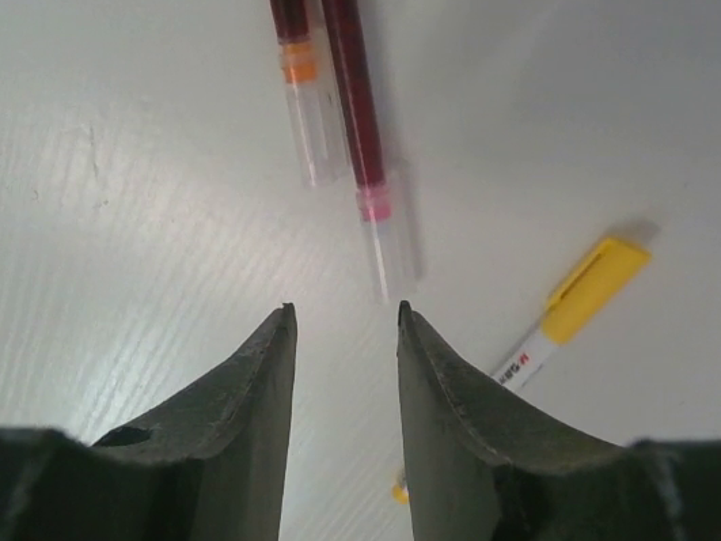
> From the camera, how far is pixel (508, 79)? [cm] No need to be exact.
17 cm.
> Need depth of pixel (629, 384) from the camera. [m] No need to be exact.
0.22 m.
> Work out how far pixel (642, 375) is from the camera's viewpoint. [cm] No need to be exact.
22 cm.
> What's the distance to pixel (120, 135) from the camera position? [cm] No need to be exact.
18 cm.
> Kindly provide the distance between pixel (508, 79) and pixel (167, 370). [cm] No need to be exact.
16 cm.
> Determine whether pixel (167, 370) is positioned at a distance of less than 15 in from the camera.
Yes.
